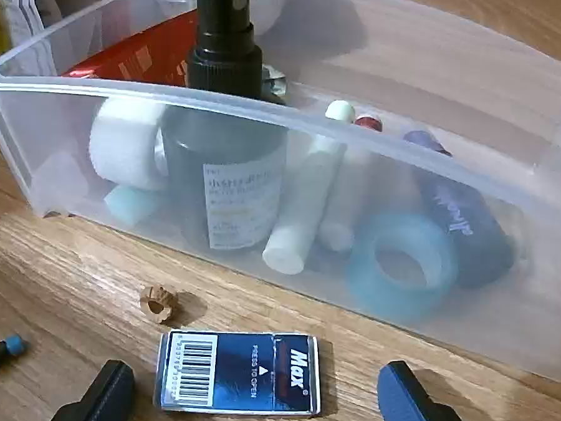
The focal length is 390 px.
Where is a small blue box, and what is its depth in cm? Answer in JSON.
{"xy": [206, 372], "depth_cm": 11.7}
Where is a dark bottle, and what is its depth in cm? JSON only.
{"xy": [484, 251], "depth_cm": 8.6}
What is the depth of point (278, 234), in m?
0.12
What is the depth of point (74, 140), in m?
0.12
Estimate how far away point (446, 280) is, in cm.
10.3
